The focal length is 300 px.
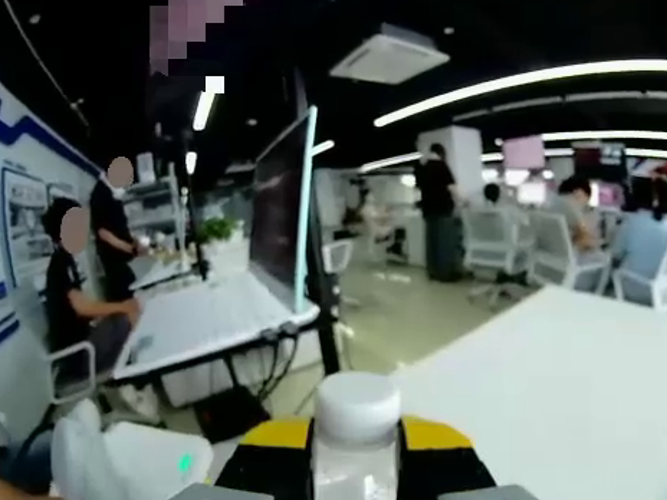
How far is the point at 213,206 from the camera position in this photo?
4.79 meters

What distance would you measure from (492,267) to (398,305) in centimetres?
95.4

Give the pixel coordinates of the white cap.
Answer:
(355, 401)

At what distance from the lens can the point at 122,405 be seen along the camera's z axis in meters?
1.13

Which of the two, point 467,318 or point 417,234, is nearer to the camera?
point 467,318

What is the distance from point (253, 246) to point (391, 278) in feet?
10.83

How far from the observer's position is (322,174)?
5.18 metres

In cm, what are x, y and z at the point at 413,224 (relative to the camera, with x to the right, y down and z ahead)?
(104.5, -34.3, 391.0)

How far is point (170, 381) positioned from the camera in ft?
4.76

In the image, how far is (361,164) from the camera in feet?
17.71

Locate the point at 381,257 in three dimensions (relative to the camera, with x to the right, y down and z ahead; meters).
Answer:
(0.711, 0.113, 4.458)

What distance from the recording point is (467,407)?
13.15 inches

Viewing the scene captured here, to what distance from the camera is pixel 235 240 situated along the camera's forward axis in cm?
273.2

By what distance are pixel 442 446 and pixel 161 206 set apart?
15.812 feet

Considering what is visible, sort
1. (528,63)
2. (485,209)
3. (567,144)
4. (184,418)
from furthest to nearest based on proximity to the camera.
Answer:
1. (567,144)
2. (528,63)
3. (485,209)
4. (184,418)

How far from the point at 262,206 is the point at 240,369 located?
4.871 feet

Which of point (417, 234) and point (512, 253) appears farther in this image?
point (417, 234)

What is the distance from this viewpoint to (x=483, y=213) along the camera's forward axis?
2392 mm
